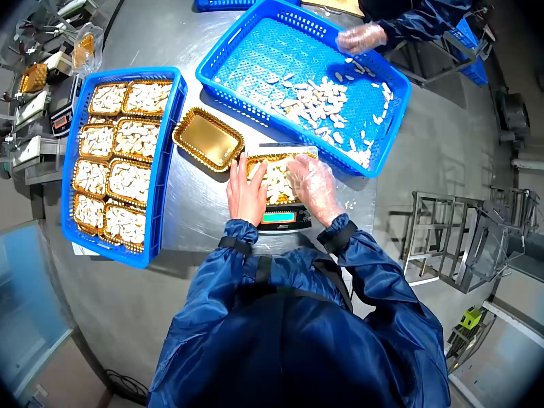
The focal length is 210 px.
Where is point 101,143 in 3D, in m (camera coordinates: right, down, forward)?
(-0.551, -0.198, 0.491)

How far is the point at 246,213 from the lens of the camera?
0.434 meters

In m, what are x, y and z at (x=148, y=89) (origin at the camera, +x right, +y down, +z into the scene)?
(-0.379, -0.356, 0.489)

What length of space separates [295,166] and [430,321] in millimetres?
412

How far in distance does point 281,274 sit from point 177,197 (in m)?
0.383

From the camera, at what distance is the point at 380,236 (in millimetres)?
1474

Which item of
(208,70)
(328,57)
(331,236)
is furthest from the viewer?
(328,57)

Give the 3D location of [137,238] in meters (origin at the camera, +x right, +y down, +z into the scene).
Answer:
(-0.414, 0.106, 0.545)

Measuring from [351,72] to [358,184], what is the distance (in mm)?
391

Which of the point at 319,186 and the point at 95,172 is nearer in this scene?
the point at 319,186

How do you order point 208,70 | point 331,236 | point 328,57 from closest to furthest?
point 331,236, point 208,70, point 328,57

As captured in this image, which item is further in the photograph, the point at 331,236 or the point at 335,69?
the point at 335,69

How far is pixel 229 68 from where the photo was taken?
542mm

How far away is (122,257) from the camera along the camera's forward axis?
53.4 centimetres

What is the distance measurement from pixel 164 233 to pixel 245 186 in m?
0.361

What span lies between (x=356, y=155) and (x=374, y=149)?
0.237 ft

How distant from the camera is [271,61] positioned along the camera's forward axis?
555mm

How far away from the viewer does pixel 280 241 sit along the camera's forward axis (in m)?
0.650

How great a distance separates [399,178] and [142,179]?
1.693m

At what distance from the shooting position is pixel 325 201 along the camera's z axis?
41.9 centimetres

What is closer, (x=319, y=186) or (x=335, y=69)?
(x=319, y=186)

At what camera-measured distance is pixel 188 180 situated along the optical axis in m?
0.584

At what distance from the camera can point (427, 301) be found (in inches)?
63.89
